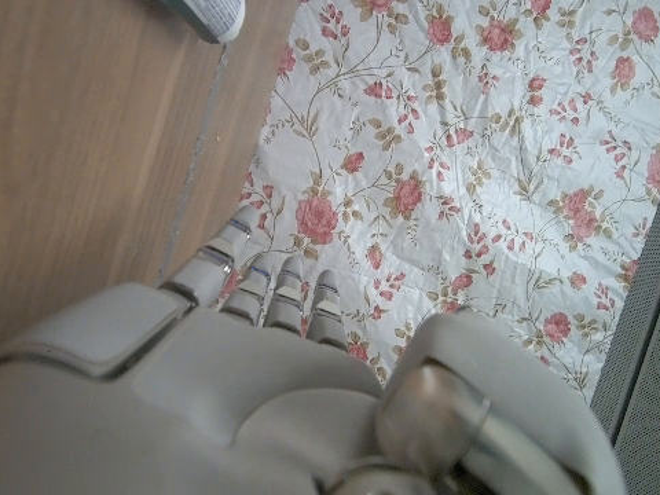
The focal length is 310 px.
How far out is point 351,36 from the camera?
1.844 feet

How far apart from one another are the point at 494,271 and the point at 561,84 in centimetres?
36.0

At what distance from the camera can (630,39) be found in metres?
0.65

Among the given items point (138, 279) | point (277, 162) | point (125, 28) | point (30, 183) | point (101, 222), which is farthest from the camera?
point (277, 162)

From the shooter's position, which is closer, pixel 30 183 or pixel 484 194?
pixel 30 183

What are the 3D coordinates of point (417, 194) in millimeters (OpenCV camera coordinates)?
(164, -92, 595)

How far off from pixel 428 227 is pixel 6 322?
58.3 cm

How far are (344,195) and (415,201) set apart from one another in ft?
0.45

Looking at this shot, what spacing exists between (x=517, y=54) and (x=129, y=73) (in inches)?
27.46

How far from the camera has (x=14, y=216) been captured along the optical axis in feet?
0.36

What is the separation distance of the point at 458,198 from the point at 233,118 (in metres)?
0.44

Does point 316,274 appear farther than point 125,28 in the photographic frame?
Yes

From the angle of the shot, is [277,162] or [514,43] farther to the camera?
[514,43]

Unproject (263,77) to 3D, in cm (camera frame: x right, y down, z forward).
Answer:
(-9.6, -22.2, 43.8)

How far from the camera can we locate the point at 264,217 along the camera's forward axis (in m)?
0.55

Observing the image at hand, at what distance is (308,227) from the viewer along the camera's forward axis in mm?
558

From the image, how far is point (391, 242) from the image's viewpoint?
0.59 m

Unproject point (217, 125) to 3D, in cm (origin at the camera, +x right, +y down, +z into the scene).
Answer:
(-11.4, -11.4, 30.8)

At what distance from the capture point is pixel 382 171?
0.58 metres

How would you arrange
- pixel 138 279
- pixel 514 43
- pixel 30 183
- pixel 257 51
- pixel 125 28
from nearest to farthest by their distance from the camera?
pixel 30 183, pixel 125 28, pixel 138 279, pixel 257 51, pixel 514 43

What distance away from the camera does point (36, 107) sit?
0.356 feet

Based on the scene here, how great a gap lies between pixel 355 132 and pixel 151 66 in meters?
0.44

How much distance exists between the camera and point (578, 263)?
25.80 inches
